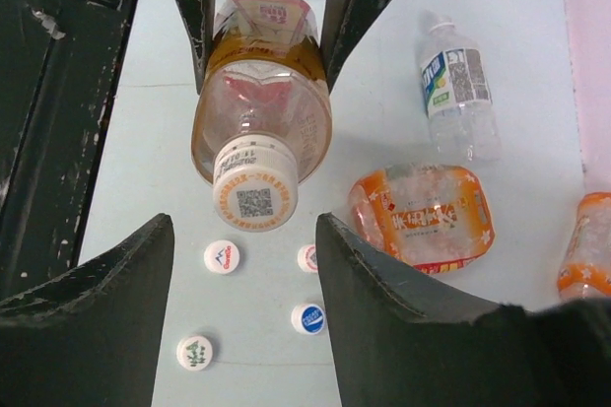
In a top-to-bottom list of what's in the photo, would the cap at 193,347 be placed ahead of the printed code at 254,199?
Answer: no
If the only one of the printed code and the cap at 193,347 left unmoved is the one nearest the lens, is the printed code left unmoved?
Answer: yes
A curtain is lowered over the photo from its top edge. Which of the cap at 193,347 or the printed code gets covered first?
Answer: the printed code
